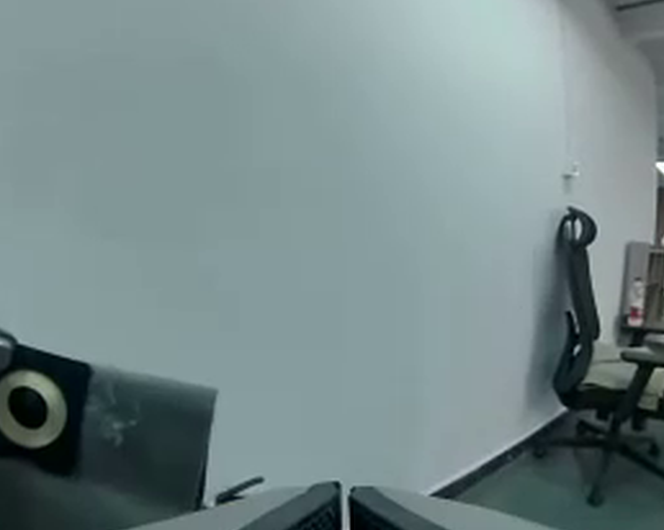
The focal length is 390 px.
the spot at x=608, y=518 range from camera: 1.067 m
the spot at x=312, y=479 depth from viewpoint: 0.937 m
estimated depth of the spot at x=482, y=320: 1.273 m
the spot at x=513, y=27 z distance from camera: 1.258 m
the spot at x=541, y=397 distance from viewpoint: 1.621 m
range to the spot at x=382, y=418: 1.051 m
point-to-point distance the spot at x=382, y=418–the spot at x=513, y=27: 1.458 m
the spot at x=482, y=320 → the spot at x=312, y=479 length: 0.767 m
